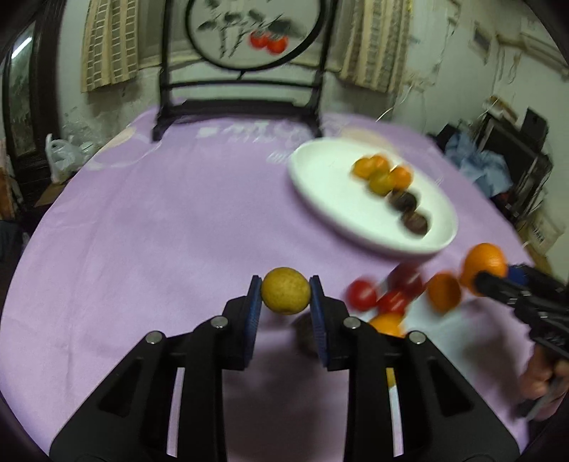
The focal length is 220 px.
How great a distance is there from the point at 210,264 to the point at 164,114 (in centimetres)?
38.3

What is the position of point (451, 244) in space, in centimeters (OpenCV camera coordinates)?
(24.8, 2.8, 25.4)

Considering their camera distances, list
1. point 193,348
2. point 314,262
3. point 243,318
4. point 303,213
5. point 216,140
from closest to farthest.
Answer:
point 193,348 < point 243,318 < point 314,262 < point 303,213 < point 216,140

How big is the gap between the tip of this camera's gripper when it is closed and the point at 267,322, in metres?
0.051

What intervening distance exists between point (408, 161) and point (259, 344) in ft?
1.525

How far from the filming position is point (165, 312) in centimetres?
14.6

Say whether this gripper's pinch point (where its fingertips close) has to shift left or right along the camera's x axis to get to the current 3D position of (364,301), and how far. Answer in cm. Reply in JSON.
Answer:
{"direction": "right", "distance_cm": 6.5}

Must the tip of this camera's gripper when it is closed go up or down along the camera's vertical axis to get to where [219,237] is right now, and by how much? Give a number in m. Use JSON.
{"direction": "up", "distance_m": 0.023}

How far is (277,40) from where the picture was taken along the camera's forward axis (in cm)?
30.9

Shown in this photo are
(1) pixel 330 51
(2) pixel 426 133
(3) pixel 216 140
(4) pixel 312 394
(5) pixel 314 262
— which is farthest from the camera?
(2) pixel 426 133

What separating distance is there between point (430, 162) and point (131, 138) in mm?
688

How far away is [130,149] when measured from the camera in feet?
1.022

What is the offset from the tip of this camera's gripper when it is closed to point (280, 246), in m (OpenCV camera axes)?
(-0.004, -0.015, 0.085)

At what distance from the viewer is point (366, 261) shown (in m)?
0.214

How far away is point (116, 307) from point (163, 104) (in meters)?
0.415

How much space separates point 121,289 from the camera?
5.82 inches

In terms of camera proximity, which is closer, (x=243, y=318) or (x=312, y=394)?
(x=243, y=318)

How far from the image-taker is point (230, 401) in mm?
109

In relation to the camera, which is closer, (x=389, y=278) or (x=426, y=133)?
(x=389, y=278)

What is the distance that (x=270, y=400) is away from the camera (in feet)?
0.374

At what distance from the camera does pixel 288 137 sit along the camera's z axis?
1.316 ft

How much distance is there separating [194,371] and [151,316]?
12.2cm

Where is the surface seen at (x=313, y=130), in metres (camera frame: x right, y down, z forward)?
(0.064, -0.206, 0.441)

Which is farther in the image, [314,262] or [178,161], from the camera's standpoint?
[178,161]

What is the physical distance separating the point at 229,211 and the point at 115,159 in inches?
10.07

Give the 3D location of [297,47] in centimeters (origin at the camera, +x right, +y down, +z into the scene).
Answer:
(2.5, -33.8, 31.2)

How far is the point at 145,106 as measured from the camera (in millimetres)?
838
